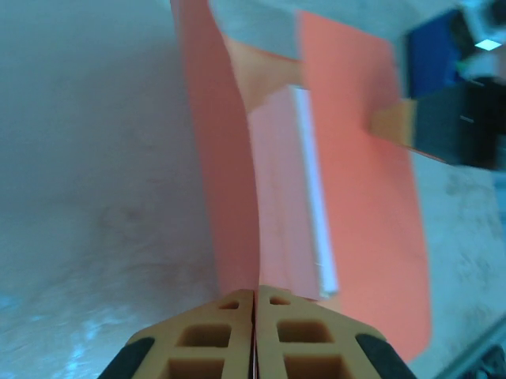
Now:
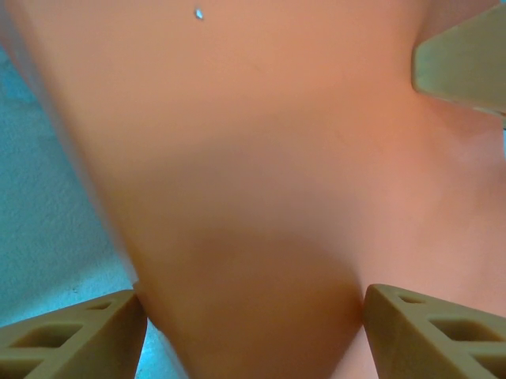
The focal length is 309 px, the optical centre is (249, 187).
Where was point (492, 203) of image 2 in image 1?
[411, 205]
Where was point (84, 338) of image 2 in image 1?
on the gripper
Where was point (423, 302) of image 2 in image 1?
on the gripper
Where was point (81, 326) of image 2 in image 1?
on the gripper
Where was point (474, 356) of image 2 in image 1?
on the gripper
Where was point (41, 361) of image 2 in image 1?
on the gripper
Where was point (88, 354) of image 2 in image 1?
on the gripper
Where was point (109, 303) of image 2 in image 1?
on the gripper
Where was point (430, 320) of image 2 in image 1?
on the gripper
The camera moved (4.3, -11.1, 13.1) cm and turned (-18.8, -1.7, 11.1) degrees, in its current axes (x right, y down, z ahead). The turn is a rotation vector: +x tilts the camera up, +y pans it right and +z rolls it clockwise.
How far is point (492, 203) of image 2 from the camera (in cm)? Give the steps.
Same point in image 1: (411, 205)
Lens distortion: small
Without the rotation = (411, 205) rotated by (18.8, 1.7, -11.1) degrees = (422, 66)
Shift in y = 66 - 203 = -137 px
Pixels from centre = 66 - 187 = -121 px
Depth = (focal length · move down - pixels from centre · move ahead) / shift = (309 · (-11.1) - (-121) · 13.1) / (-137) = (-3429.9 - (-1585.1)) / (-137) = -1844.8 / (-137) = 13.5 cm
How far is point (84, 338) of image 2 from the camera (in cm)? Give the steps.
Same point in image 1: it moves with the camera, so can't triangulate
Depth by eye ≈ 6.4 cm
